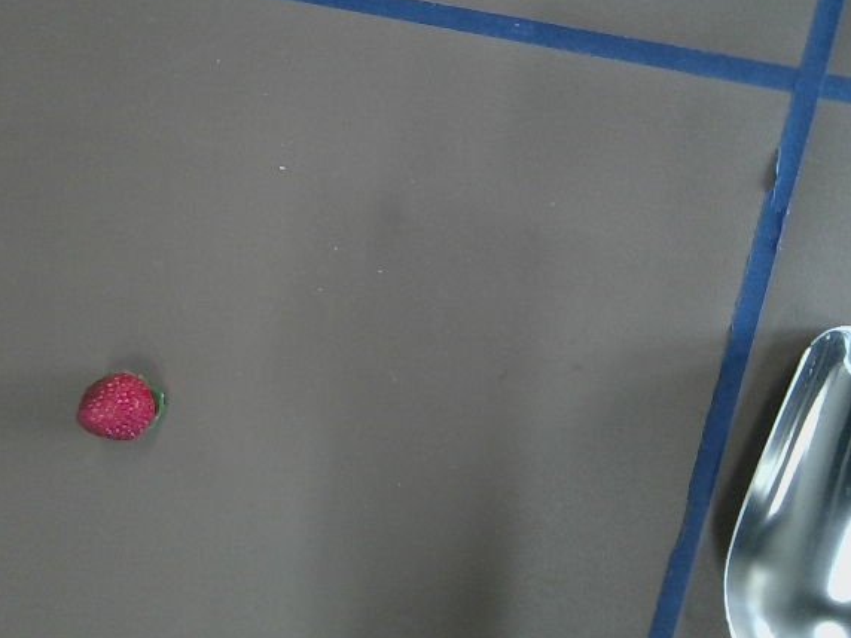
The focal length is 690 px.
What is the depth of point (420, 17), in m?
0.31
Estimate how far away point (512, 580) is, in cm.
30.8
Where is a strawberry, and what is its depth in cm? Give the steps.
Position in the image: (121, 408)
Edge pixels: (86, 390), (152, 423)
Size in the image = √((152 - 86)² + (423 - 390)²) = 74 px
Real size ≈ 3.3 cm
Distance = focal length · real size / size in the image = 690 · 3.3 / 74 = 30.8 cm
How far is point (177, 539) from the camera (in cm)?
33.3
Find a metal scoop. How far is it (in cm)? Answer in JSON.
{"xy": [813, 568], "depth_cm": 27.0}
